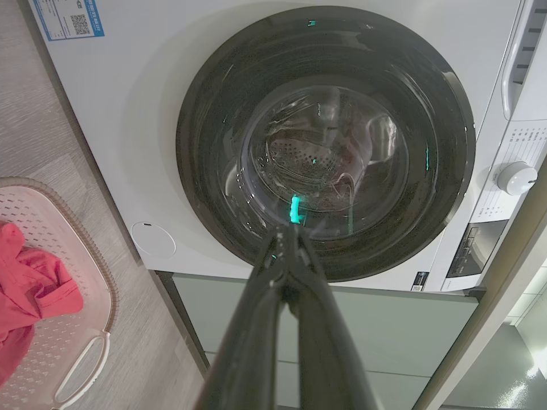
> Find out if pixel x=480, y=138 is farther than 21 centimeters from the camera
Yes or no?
Yes.
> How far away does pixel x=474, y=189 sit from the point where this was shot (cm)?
The camera is 44.3 centimeters from pixel x=474, y=189.
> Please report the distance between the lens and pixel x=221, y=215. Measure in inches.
The camera is 21.8 inches from pixel x=221, y=215.
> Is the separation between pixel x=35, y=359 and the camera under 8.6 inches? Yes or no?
No.
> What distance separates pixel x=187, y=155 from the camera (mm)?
About 487 millimeters from the camera.
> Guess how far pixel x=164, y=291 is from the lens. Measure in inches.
Estimated at 36.2 inches.
